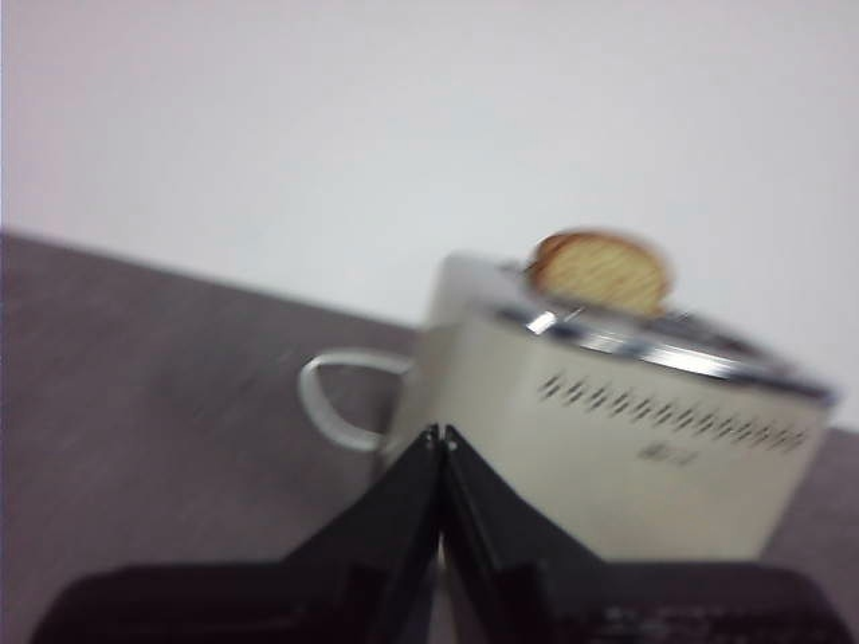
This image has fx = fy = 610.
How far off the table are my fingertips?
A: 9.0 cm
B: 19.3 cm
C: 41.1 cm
B
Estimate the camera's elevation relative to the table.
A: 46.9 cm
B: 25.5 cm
B
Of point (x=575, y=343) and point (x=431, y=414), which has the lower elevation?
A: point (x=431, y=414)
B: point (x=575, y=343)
A
